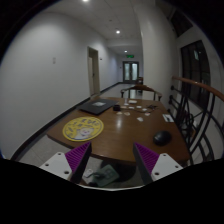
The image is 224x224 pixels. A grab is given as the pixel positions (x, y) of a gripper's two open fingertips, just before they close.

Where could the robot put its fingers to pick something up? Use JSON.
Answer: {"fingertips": [[154, 133], [163, 146]]}

